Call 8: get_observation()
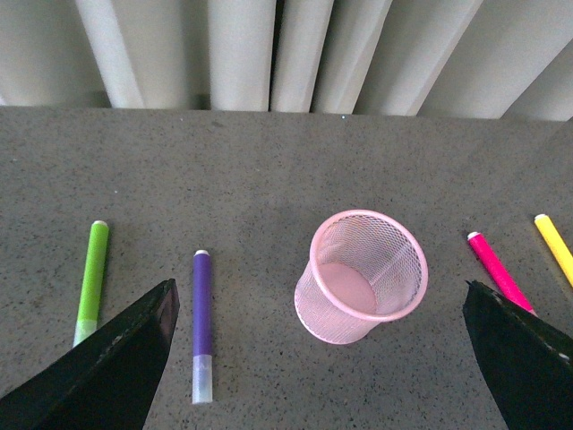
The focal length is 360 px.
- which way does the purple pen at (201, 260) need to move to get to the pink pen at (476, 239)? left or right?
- Right.
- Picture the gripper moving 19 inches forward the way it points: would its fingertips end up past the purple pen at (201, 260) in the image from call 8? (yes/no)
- Yes.
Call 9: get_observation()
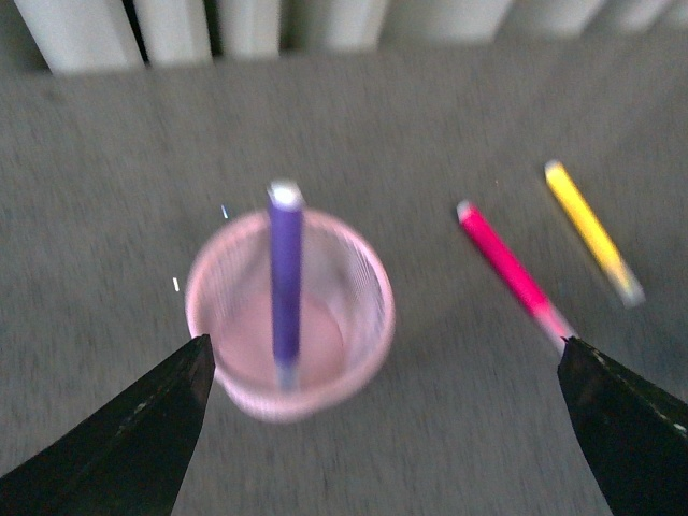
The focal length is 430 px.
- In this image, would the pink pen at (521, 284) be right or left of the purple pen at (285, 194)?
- Right.
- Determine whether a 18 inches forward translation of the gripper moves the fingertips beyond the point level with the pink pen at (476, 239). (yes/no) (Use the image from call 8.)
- Yes.
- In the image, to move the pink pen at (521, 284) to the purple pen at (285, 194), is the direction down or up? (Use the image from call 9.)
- Up.
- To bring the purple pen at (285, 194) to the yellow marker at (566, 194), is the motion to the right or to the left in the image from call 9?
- Right.
